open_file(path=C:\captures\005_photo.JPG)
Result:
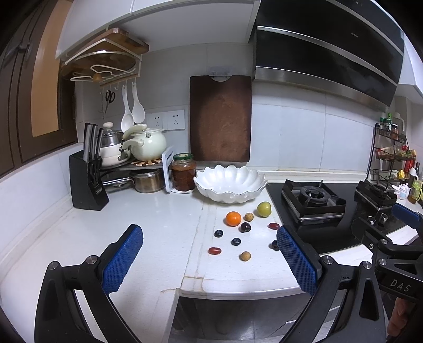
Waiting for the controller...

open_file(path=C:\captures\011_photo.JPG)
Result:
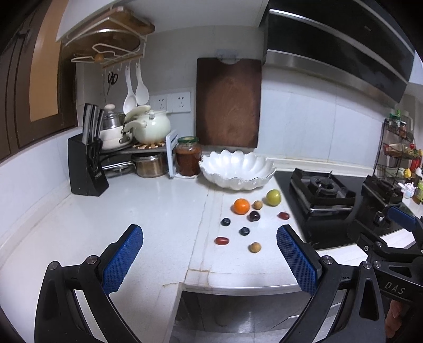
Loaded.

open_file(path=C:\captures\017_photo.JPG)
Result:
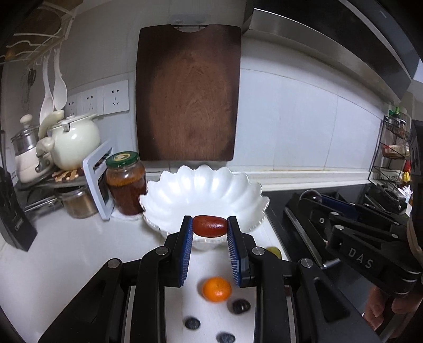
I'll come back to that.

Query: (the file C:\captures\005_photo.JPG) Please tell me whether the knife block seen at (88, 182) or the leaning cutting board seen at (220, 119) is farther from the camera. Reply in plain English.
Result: That would be the leaning cutting board.
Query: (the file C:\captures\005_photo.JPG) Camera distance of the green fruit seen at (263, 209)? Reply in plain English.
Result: Roughly 47.4 centimeters.
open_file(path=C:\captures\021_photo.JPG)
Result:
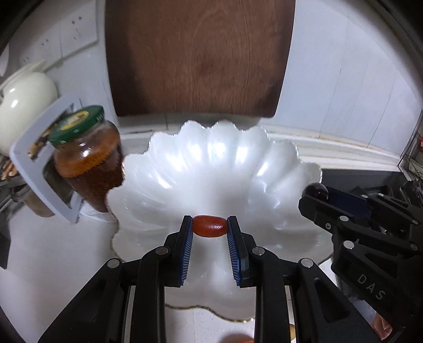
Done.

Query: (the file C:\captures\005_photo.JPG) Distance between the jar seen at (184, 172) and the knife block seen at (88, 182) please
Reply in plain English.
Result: Roughly 37.9 centimeters in a straight line.
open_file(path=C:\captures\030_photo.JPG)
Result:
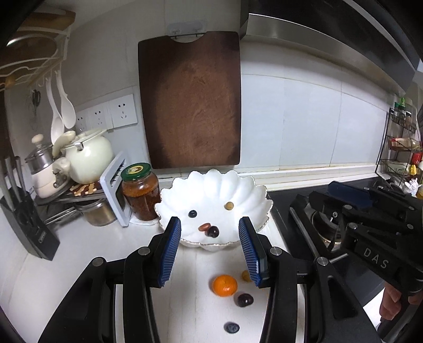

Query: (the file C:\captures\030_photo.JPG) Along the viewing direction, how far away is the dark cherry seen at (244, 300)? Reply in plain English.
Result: The camera is 21.9 centimeters from the dark cherry seen at (244, 300).
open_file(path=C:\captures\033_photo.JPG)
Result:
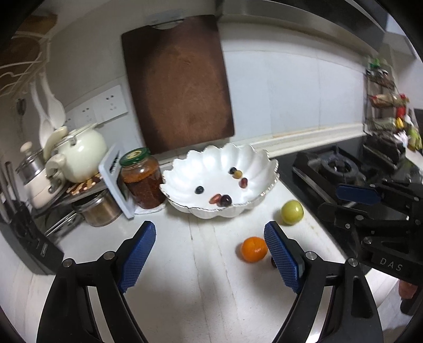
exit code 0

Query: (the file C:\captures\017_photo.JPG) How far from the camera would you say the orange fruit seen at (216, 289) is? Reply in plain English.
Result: Its depth is about 19.9 centimeters.
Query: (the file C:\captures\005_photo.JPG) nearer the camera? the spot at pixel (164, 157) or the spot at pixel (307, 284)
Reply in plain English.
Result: The spot at pixel (307, 284), by the look of it.
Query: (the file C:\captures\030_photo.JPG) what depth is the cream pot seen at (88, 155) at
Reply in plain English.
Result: The depth is 32.8 centimeters.
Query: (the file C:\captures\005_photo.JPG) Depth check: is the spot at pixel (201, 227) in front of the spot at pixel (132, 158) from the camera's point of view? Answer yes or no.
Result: yes
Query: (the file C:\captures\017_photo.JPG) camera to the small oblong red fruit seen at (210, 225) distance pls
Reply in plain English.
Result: About 11.8 centimeters.
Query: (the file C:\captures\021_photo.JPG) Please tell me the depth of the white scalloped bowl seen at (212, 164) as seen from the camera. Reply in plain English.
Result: Roughly 28.0 centimeters from the viewpoint.
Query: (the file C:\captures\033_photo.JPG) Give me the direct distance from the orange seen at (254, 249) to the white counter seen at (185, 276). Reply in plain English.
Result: 12.8 centimeters
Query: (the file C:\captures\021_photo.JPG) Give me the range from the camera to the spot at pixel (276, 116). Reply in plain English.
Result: Roughly 28.3 centimeters from the viewpoint.
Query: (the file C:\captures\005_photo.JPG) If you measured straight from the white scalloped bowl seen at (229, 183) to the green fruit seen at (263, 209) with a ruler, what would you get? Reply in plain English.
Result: Just about 26.7 centimeters.
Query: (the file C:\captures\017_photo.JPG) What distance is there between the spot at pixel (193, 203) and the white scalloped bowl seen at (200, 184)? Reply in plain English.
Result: Somewhere around 7.2 centimeters.
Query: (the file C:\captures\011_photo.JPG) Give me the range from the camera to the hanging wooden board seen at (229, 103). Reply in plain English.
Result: Roughly 61.4 centimeters from the viewpoint.
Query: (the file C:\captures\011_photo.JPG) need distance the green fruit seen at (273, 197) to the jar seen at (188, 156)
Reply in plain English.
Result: Roughly 33.3 centimeters.
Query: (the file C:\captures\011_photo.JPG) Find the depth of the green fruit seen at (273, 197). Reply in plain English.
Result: The depth is 44.3 centimeters.
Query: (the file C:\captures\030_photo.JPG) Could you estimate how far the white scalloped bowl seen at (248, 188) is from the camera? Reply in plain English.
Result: The depth is 46.5 centimeters.
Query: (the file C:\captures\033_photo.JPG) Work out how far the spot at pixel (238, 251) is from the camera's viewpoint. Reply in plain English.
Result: Approximately 27.1 centimeters.
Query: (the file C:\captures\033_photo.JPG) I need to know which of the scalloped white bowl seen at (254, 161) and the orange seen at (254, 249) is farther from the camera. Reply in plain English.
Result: It's the scalloped white bowl.
